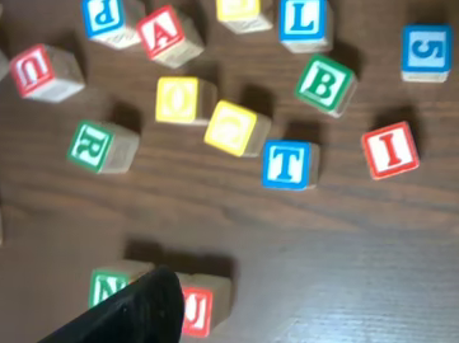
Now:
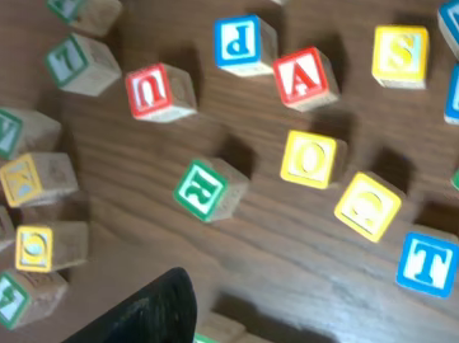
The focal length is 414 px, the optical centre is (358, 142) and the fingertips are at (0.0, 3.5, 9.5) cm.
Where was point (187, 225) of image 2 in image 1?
[91, 188]
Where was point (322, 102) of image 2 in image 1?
[189, 55]
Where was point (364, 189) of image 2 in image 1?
[225, 114]
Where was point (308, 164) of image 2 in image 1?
[176, 104]
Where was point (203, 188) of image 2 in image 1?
[92, 144]
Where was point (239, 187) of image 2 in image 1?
[128, 141]
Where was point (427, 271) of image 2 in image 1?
[286, 170]
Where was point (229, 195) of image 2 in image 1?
[118, 147]
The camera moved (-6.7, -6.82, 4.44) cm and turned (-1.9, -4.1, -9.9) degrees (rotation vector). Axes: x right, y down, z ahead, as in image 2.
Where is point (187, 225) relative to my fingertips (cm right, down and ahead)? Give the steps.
Match in image 1: (91, 188)
Lens distortion: small
With the camera's turn undone = (91, 188) rotated by (1.9, 4.1, 9.9) degrees = (129, 131)
Shift in y = 131 - 225 = -94 px
Pixels from centre = 131 - 142 = -11 px
Depth = (focal length * move down - pixels from centre * move ahead) / shift = (414 * (-6.82) - (-11) * 4.44) / (-94) = (-2823.48 - (-48.84)) / (-94) = -2774.64 / (-94) = 29.5 cm
Right of the camera = (x - centre x) * depth / focal length = (187 - 358) * 29.5 / 414 = -12.2 cm
Down from the camera = (y - centre y) * depth / focal length = (225 - 142) * 29.5 / 414 = 5.9 cm
From the fingertips = (right, down, depth) - fingertips = (-12.2, 5.9, 29.5) - (0.0, 3.5, 9.5) = (-12.2, 2.4, 20.0) cm
Between the fingers? no
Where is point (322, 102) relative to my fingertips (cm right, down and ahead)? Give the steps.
Match in image 1: (189, 55)
Lens distortion: small
With the camera's turn undone = (189, 55) rotated by (1.9, 4.1, 9.9) degrees = (239, 18)
Shift in y = 18 - 102 = -84 px
Pixels from centre = 18 - 142 = -124 px
Depth = (focal length * move down - pixels from centre * move ahead) / shift = (414 * (-6.82) - (-124) * 4.44) / (-84) = (-2823.48 - (-550.56)) / (-84) = -2272.92 / (-84) = 27.1 cm
Right of the camera = (x - centre x) * depth / focal length = (322 - 358) * 27.1 / 414 = -2.4 cm
Down from the camera = (y - centre y) * depth / focal length = (102 - 142) * 27.1 / 414 = -2.6 cm
From the fingertips = (right, down, depth) - fingertips = (-2.4, -2.6, 27.1) - (0.0, 3.5, 9.5) = (-2.4, -6.1, 17.6) cm
Between the fingers? no
